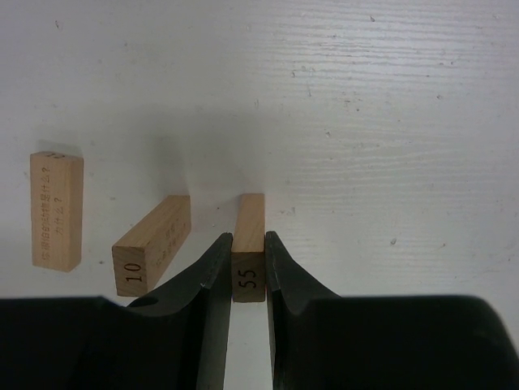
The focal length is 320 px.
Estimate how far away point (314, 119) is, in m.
0.184
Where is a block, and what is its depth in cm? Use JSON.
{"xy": [57, 172], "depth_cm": 18.8}
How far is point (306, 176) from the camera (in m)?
0.195
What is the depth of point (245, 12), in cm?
17.0
